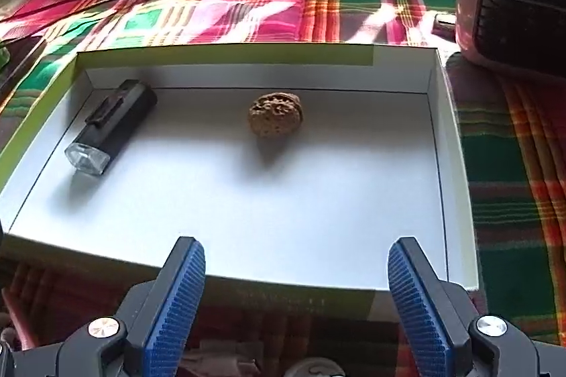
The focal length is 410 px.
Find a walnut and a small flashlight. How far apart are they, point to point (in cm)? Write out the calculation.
Walnut: at (275, 114), depth ≈ 21.4 cm
Small flashlight: at (115, 120), depth ≈ 22.9 cm
Offset in the image plane ≈ 9.6 cm
Depth offset = 22.9 − 21.4 = 1.5 cm
Distance = √(offset in the image plane² + depth offset²) = √(9.6² + 1.5²) = 9.7 cm
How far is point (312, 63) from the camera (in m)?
0.242
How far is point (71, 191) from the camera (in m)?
0.216
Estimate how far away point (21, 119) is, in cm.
26.9
